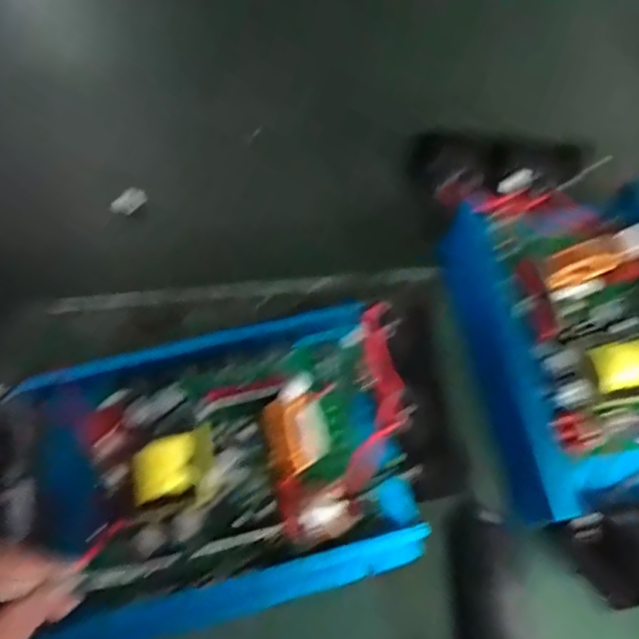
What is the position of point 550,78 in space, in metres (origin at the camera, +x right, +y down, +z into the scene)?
(0.217, -0.227, 0.477)

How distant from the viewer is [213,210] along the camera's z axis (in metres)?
0.512

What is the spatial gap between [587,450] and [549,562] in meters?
0.070

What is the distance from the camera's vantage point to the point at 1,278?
0.560 metres

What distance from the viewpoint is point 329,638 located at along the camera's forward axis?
33.7cm

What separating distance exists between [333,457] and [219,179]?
27.8 centimetres

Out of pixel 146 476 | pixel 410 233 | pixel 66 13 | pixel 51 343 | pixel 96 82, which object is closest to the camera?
pixel 146 476

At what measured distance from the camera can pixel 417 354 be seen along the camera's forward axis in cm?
36.3

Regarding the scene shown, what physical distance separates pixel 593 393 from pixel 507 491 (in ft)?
0.268

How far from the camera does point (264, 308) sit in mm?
428

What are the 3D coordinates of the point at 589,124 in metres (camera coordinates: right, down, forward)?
(0.262, -0.189, 0.493)

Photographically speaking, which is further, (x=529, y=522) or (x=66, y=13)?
(x=66, y=13)

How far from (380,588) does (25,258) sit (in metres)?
0.450

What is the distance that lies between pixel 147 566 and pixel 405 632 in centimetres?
15.0

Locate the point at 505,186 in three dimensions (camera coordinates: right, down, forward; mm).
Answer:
(145, -104, 406)

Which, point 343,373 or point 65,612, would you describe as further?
point 343,373

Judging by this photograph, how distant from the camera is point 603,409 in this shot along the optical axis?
1.134 ft

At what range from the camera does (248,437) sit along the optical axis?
357 millimetres

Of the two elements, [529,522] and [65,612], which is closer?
[65,612]

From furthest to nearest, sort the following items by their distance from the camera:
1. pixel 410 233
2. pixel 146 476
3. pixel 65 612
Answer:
pixel 410 233, pixel 146 476, pixel 65 612

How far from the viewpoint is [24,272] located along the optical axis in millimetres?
577

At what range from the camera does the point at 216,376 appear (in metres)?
0.377

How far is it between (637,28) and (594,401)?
0.360 meters
